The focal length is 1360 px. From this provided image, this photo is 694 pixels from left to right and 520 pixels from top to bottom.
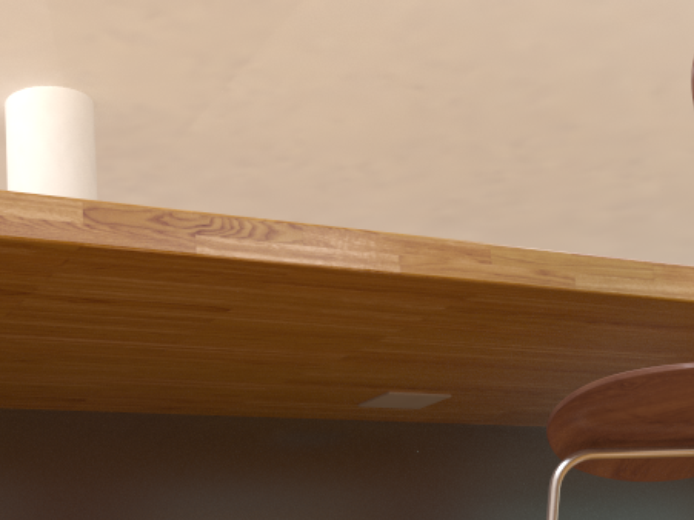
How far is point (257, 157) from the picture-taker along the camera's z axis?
7529mm

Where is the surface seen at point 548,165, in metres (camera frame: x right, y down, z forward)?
(1.15, -0.53, 7.94)

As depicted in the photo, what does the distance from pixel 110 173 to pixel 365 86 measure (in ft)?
5.20

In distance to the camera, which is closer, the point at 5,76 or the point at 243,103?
the point at 5,76

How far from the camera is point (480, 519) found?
7.68ft

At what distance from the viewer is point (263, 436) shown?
2.17m

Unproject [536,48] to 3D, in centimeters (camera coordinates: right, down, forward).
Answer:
(90, -100, 667)

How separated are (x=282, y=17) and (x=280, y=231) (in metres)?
4.90

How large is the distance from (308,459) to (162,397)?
12.8 inches

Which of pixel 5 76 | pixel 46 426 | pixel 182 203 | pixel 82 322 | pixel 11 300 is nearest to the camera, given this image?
pixel 11 300

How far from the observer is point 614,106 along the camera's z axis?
732cm

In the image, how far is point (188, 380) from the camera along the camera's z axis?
1.89 m

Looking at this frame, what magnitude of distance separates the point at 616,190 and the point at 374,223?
4.82ft

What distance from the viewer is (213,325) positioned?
1.63m

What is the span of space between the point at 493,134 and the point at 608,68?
32.2 inches

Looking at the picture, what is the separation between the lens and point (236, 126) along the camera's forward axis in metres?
7.17

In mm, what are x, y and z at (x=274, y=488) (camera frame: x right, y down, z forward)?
(-115, 364, 2154)

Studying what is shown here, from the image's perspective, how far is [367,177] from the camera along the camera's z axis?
7895 millimetres

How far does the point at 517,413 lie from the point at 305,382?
20.1 inches

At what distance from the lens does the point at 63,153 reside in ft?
21.1

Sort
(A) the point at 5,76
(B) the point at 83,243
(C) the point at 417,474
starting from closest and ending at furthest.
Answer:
(B) the point at 83,243, (C) the point at 417,474, (A) the point at 5,76

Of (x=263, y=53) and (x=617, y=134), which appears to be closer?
(x=263, y=53)

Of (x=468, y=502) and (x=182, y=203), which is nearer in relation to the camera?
(x=468, y=502)
